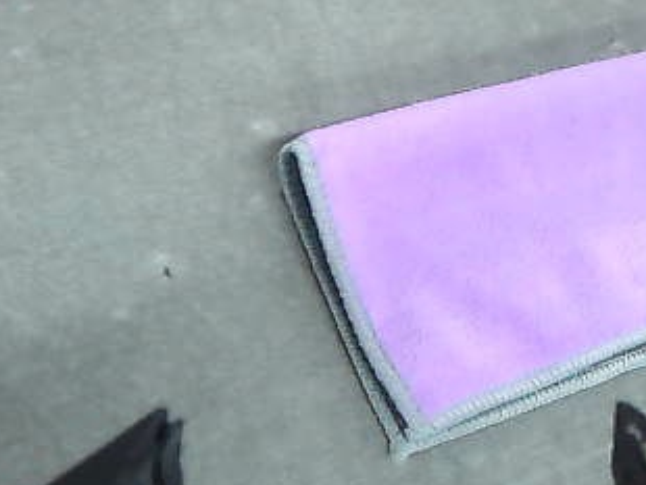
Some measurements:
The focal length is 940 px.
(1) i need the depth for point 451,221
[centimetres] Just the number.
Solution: 35.3
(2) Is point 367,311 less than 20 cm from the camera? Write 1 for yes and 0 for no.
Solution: 0
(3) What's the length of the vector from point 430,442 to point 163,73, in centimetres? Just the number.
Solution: 17.0
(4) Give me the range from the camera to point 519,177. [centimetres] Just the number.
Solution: 36.7
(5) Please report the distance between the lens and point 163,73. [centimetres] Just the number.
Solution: 36.4
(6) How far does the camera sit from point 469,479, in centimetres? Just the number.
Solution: 33.0
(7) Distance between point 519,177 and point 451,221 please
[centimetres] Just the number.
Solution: 3.7
